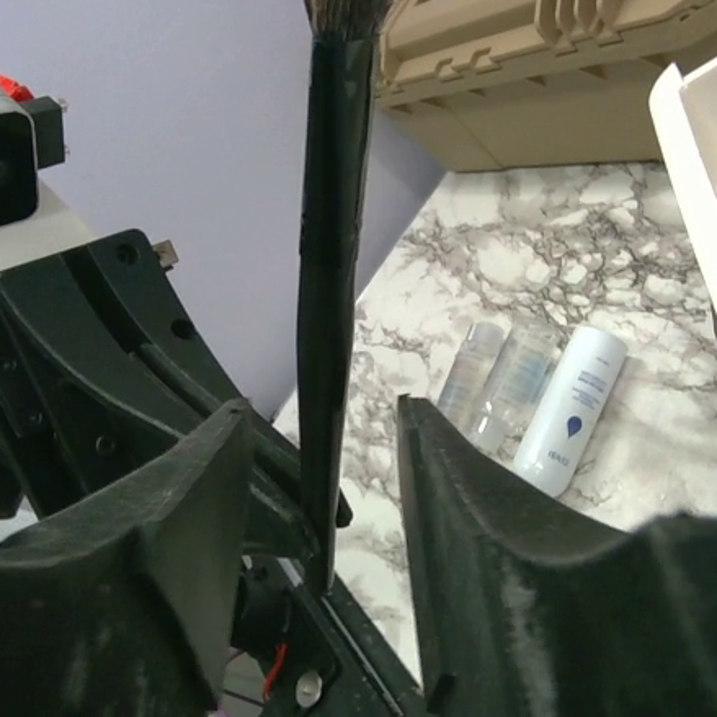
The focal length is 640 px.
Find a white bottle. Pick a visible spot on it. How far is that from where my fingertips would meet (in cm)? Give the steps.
Where the fingertips would meet: at (327, 413), depth ≈ 14.9 cm
White bottle: at (556, 438), depth ≈ 47.0 cm
Forward = object depth - fingertip depth = 47.0 - 14.9 = 32.1 cm
Right of the fingertips ≈ 15.5 cm
Down from the fingertips ≈ 6.1 cm
Distance = √(forward² + right² + down²) = √(32.1² + 15.5² + 6.1²) = 36.2 cm
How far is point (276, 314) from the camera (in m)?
0.85
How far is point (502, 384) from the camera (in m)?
0.54
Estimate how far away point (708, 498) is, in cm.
41.2
